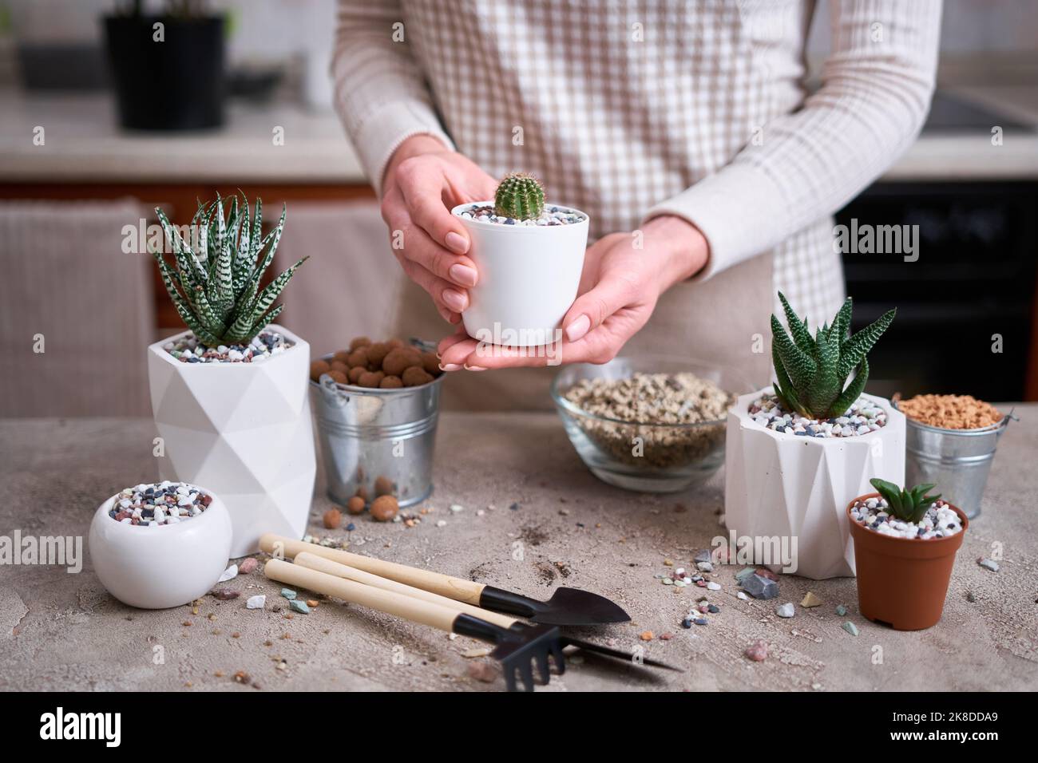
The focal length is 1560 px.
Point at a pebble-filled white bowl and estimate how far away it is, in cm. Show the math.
Location: (161, 556)
Opposite edges: (93, 563), (229, 548)
Size in the image = sqrt((229 - 93)^2 + (563 - 548)^2) = 137 px
Actual size: about 7.5 cm
Distance from the camera = focal length * actual size / size in the image = 1560 * 7.5 / 137 = 85.4 cm
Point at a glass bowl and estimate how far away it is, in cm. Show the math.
Location: (640, 438)
Opposite edges: (560, 415), (723, 440)
Size in the image = sqrt((723 - 560)^2 + (440 - 415)^2) = 165 px
Actual size: about 10.6 cm
Distance from the camera = focal length * actual size / size in the image = 1560 * 10.6 / 165 = 100.2 cm
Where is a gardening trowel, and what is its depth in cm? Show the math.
Location: (449, 618)
Opposite edges: (268, 563), (675, 669)
Size in the image = sqrt((675 - 268)^2 + (669 - 563)^2) = 421 px
Actual size: about 22.4 cm
Distance from the camera = focal length * actual size / size in the image = 1560 * 22.4 / 421 = 83.0 cm
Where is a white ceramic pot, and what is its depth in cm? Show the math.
Location: (241, 436)
Opposite edges: (185, 332), (297, 535)
Size in the image = sqrt((297 - 185)^2 + (535 - 332)^2) = 232 px
Actual size: about 13.6 cm
Distance from the camera = focal length * actual size / size in the image = 1560 * 13.6 / 232 = 91.4 cm
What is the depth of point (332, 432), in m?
0.977
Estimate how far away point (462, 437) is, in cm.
110.9
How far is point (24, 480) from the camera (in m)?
1.027
